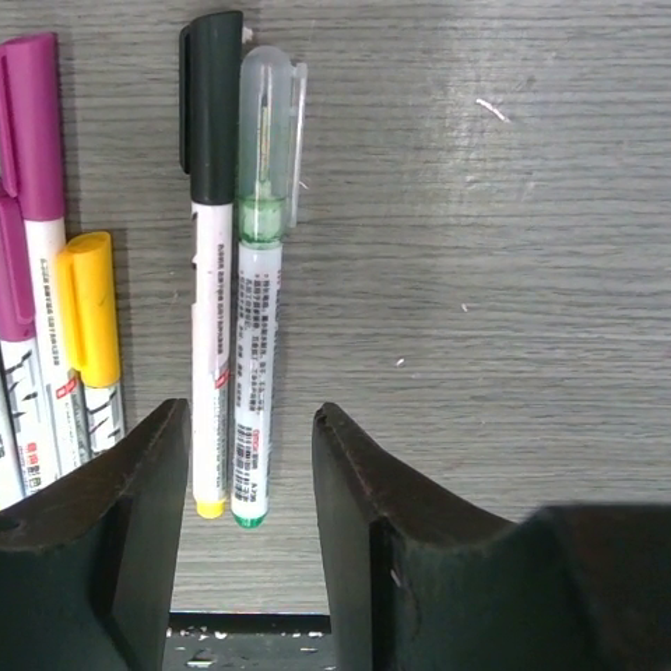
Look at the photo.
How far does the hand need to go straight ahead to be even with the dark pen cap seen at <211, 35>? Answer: 2.1 in
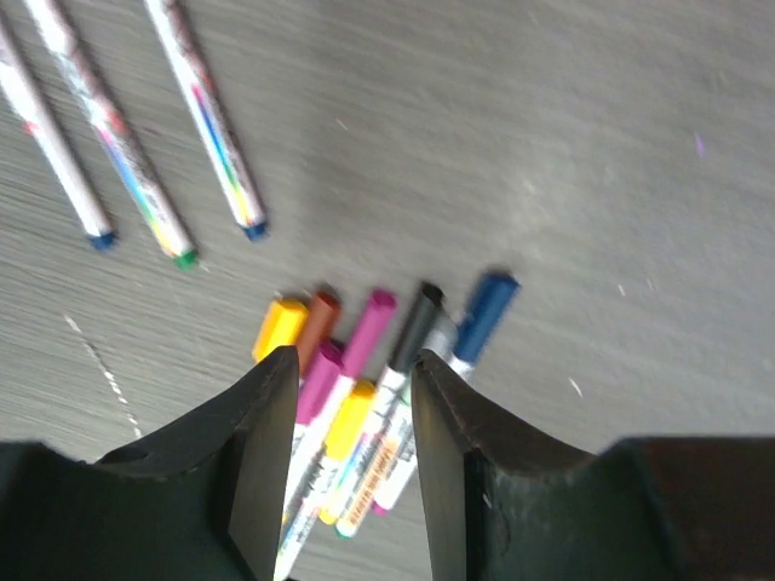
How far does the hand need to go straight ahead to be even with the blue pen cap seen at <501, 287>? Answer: 2.3 in
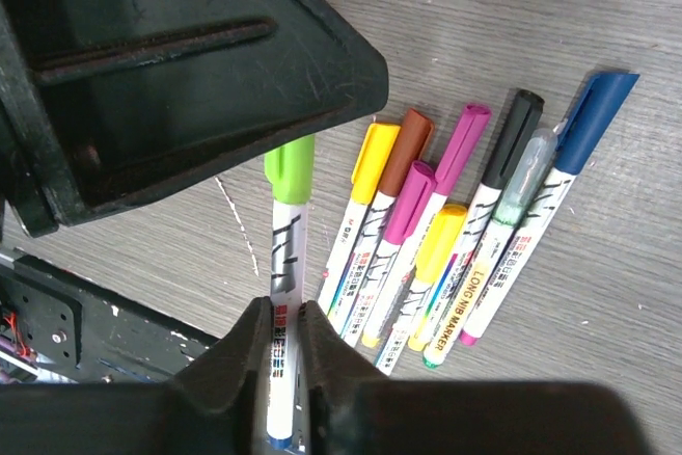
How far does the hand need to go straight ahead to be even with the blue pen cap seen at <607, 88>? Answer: 3.0 in
